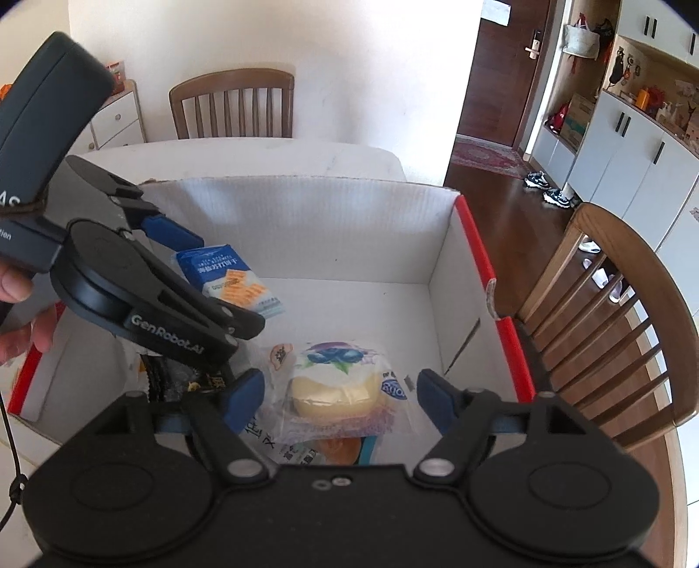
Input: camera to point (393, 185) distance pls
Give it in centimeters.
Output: I'd say 23.0 cm.
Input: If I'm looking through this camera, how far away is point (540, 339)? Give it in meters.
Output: Approximately 0.662 m.
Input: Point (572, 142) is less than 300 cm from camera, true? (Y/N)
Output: Y
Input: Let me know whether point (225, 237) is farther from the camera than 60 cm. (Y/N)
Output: N
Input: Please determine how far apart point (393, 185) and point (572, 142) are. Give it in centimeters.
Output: The distance is about 244.5 cm.
